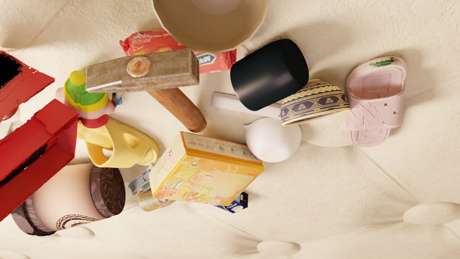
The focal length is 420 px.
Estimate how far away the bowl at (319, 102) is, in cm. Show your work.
Edges: (279, 117), (347, 97)
Actual size ≈ 11.7 cm
Apparent size = √((347 - 279)² + (117 - 97)²) = 71 px
Depth = focal length · actual size / apparent size = 420 · 11.7 / 71 = 69.2 cm
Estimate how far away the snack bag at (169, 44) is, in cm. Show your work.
Edges: (119, 41), (231, 67)
Actual size ≈ 17.3 cm
Apparent size = √((231 - 119)² + (67 - 41)²) = 115 px
Depth = focal length · actual size / apparent size = 420 · 17.3 / 115 = 63.2 cm
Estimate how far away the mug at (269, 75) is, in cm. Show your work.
Edges: (234, 91), (304, 56)
Actual size ≈ 12.3 cm
Apparent size = √((304 - 234)² + (91 - 56)²) = 78 px
Depth = focal length · actual size / apparent size = 420 · 12.3 / 78 = 66.2 cm
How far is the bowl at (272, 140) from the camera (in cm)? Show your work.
Edges: (245, 139), (301, 139)
Actual size ≈ 11.2 cm
Apparent size = 301 - 245 = 56 px
Depth = focal length · actual size / apparent size = 420 · 11.2 / 56 = 84.0 cm
